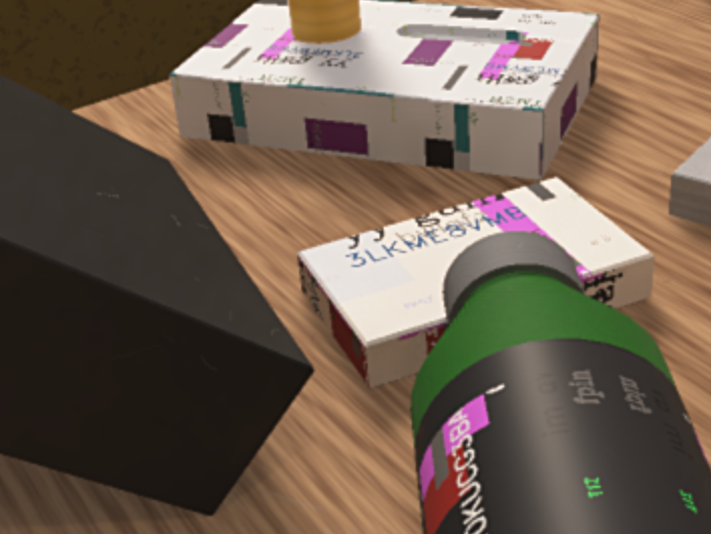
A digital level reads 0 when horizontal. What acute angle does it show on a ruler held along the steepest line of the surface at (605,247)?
0 degrees.
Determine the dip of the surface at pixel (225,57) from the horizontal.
0 degrees.
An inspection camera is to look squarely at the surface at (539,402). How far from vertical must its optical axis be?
12 degrees.
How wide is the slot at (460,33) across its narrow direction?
0.5 inches.
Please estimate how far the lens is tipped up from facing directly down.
57 degrees.
